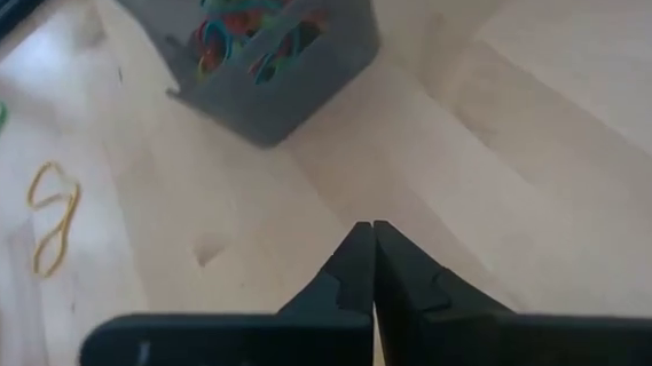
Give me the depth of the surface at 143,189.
30.3 cm.
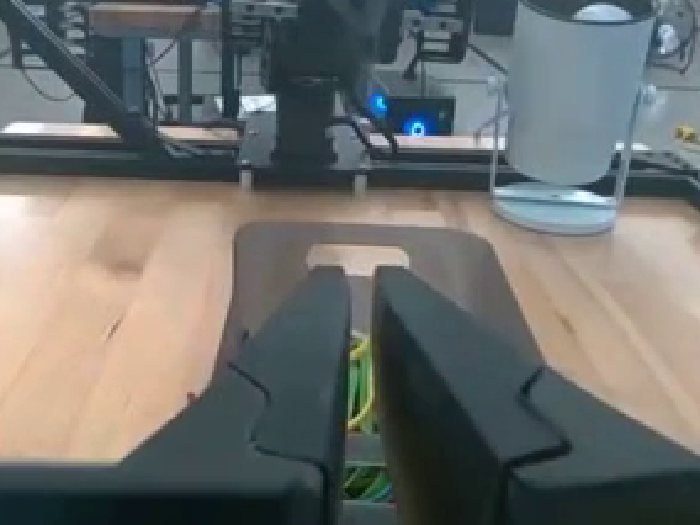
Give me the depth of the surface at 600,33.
61.1 cm.
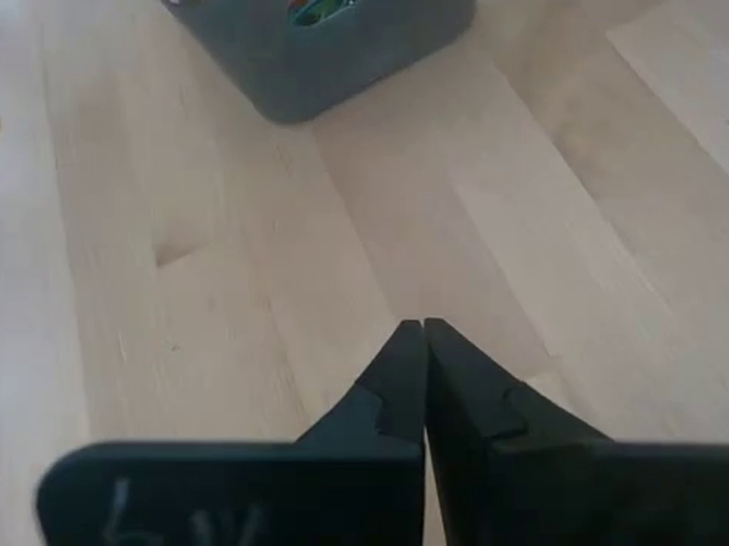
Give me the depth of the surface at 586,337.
17.9 cm.
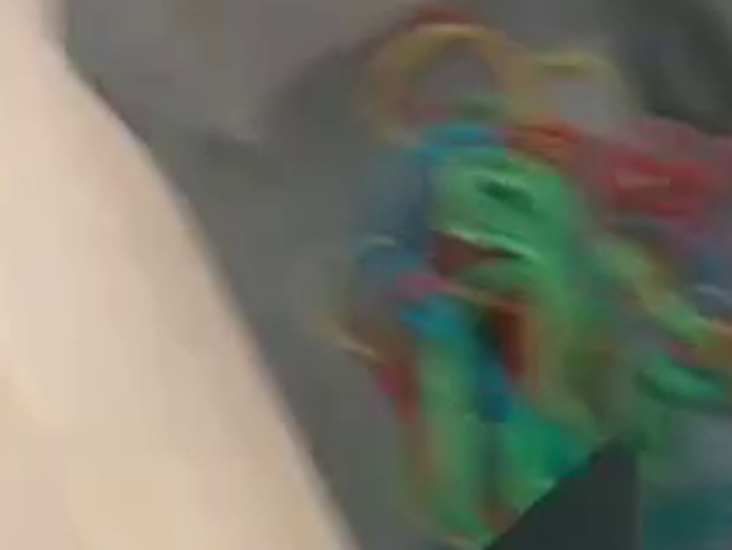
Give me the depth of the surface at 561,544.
8.0 cm.
